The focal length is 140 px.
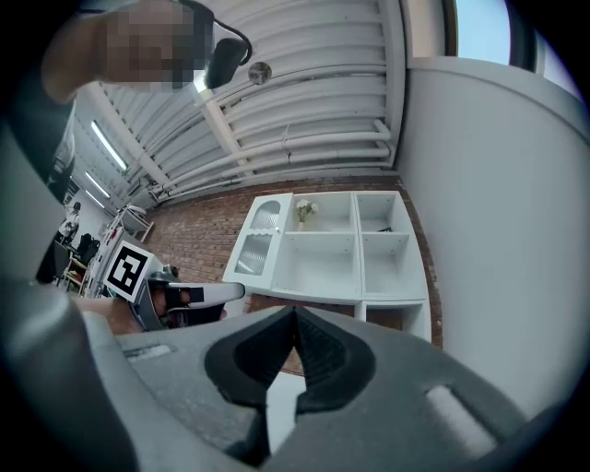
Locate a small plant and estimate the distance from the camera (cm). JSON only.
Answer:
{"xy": [301, 211], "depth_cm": 93.4}

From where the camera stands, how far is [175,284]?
0.463 ft

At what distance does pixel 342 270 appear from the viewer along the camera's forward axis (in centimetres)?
85.6

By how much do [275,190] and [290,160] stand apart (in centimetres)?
40.1

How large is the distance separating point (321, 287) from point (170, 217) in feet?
9.358

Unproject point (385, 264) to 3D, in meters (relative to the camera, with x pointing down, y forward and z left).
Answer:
(0.190, 0.806, -0.586)

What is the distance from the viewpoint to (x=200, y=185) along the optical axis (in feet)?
6.172

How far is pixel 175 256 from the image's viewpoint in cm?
142.9

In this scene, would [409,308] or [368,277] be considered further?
[368,277]

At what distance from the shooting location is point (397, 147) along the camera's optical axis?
4.085ft

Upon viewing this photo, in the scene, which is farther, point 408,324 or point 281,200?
point 281,200

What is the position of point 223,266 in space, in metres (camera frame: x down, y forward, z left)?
(0.295, 1.184, 0.666)

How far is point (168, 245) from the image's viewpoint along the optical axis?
160.3 centimetres

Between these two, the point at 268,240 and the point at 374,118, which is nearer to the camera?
the point at 268,240

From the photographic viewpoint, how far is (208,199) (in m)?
1.947

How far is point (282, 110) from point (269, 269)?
1.732m

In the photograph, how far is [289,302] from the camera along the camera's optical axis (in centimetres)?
88.7

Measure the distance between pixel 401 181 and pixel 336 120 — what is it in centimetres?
101.8
